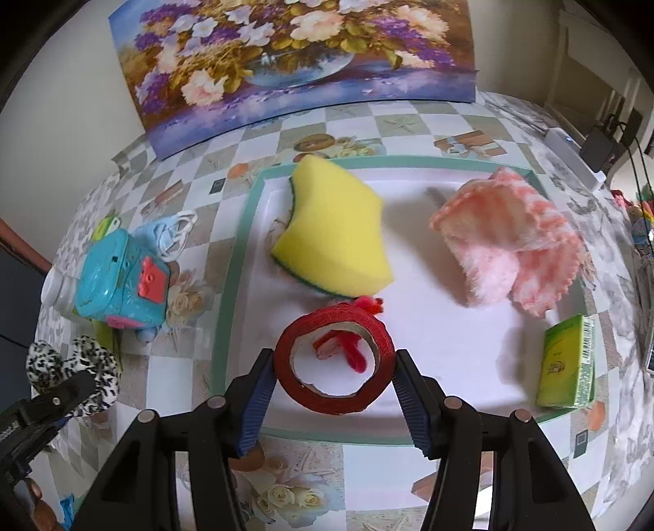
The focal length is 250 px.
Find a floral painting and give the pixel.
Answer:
[294,61]

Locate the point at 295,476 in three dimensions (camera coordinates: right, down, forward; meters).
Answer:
(-0.026, 0.140, 0.146)

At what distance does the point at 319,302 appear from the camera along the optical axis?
0.193 metres

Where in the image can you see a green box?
(568,363)

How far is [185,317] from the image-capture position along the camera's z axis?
0.214 metres

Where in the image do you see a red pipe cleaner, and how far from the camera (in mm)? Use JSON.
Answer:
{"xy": [351, 347], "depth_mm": 160}

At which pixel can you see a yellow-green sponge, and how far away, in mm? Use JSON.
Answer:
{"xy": [335, 233], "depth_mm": 143}

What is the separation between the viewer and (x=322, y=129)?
0.288m

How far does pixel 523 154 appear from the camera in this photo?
0.739 feet

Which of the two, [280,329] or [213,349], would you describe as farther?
[280,329]

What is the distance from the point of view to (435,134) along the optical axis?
0.829ft

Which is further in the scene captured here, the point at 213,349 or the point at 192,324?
the point at 192,324

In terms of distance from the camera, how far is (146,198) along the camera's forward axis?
320 millimetres

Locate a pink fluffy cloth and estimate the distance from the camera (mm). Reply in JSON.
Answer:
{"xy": [510, 244], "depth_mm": 100}

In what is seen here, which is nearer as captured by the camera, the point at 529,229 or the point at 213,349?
the point at 529,229

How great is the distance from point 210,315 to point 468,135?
366mm

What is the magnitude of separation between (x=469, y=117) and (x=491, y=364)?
33.6 cm

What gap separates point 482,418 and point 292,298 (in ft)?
0.525

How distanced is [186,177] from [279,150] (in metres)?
0.157

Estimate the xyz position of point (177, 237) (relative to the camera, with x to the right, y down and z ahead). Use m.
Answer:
(-0.183, -0.060, 0.255)

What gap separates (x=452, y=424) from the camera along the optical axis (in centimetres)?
6.6

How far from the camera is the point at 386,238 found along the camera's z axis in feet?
0.674

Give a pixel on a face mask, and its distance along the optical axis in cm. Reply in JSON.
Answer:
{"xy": [171, 233], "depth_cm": 25.3}
